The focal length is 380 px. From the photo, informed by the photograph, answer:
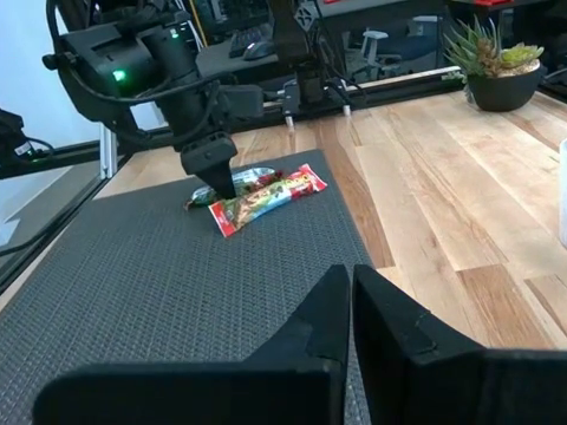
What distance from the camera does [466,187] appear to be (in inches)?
15.70

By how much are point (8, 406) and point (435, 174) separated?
1.469 feet

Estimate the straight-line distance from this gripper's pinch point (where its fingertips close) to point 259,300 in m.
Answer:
0.227

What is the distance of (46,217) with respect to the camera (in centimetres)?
54.9

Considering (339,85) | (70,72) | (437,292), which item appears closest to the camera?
(437,292)

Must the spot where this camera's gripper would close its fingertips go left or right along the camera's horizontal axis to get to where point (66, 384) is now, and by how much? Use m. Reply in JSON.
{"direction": "left", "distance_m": 0.039}

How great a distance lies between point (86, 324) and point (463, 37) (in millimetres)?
624

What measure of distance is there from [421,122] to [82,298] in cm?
51.1

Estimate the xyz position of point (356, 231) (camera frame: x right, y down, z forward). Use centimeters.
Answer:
(7.3, 1.9, 37.5)

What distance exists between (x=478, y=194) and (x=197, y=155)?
0.292 metres

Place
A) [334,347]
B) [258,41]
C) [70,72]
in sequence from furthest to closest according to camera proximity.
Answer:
[258,41], [70,72], [334,347]

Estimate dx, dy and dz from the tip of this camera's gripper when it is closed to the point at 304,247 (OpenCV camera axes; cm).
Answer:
(0.2, 1.5, 26.7)

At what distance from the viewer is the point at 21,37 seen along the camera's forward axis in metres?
2.935

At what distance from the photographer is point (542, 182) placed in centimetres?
37.4

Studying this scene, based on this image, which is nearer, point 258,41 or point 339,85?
point 339,85

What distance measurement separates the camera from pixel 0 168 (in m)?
0.789

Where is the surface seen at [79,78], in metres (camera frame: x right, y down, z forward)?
(-0.172, -0.114, 0.335)

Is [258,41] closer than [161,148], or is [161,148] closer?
[161,148]

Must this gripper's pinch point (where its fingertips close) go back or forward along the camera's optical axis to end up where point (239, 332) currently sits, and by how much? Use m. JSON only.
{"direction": "forward", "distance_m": 0.190}

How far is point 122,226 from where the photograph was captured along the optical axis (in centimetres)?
50.4

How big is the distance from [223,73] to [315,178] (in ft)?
2.045

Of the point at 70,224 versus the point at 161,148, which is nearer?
the point at 70,224

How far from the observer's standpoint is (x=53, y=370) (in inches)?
12.20

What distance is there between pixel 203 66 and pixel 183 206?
78.1cm

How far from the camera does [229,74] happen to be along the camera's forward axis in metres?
1.030

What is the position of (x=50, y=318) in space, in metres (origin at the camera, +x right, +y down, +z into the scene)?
(-0.217, 0.099, 0.369)

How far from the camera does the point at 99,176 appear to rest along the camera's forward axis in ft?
2.241
